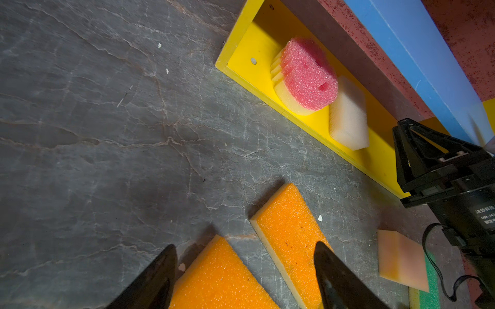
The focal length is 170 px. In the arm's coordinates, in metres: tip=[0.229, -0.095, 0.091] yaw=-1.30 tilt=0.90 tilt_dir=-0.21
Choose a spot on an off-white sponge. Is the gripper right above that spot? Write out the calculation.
Off-white sponge: at (348, 117)
Spot straight below the gripper: (198, 236)
Offset right in the image ~ 0.219 m
Offset up in the image ~ 0.155 m
Image right, in the arm's axes = (cos(yaw), sin(yaw)) = (cos(-1.30), sin(-1.30)) = (0.267, -0.964)
Image up, in the arm's axes = (-sin(yaw), cos(yaw)) = (0.964, 0.267)
Move = offset right * image right + offset up * image up = 0.219 * (0.267, -0.964) + 0.155 * (0.964, 0.267) = (0.208, -0.170) m
Goal = tip + move = (0.229, -0.095) + (0.208, -0.170) = (0.437, -0.265) m
Length of the move = sqrt(0.208**2 + (-0.170)**2) = 0.269 m
Lined up (within 0.02 m)? 0.269 >= 0.02, so no
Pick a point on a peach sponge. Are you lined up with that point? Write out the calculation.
Peach sponge: at (401, 259)
Spot straight below the gripper: (198, 236)
Offset right in the image ~ 0.326 m
Offset up in the image ~ -0.050 m
Image right, in the arm's axes = (cos(yaw), sin(yaw)) = (cos(-1.30), sin(-1.30)) = (0.267, -0.964)
Image up, in the arm's axes = (-sin(yaw), cos(yaw)) = (0.964, 0.267)
Move = offset right * image right + offset up * image up = 0.326 * (0.267, -0.964) + (-0.050) * (0.964, 0.267) = (0.039, -0.328) m
Goal = tip + move = (0.229, -0.095) + (0.039, -0.328) = (0.268, -0.423) m
Length of the move = sqrt(0.039**2 + (-0.328)**2) = 0.330 m
Lined up (within 0.02 m)? 0.330 >= 0.02, so no
